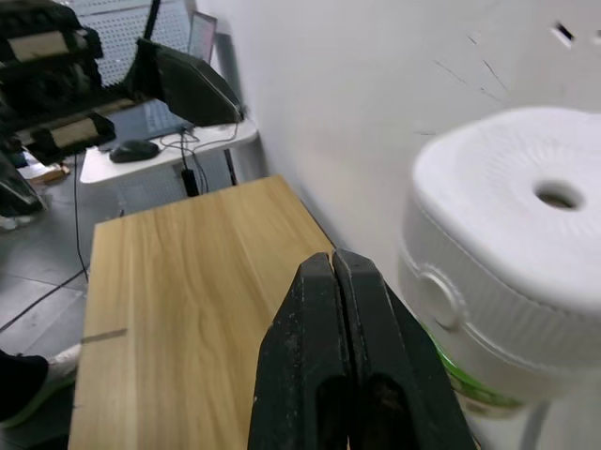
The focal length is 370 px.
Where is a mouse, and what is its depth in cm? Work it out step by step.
Location: (136, 147)
Endpoints: (109, 153), (159, 148)
Size in pixels = √((159 − 109)² + (153 − 148)²) = 50 px
Actual size ≈ 11.7 cm
Distance from the camera = focal length × actual size ÷ size in pixels = 370 × 11.7 ÷ 50 = 86.6 cm
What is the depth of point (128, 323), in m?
0.403
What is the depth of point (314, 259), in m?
0.093
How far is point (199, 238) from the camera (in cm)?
50.7
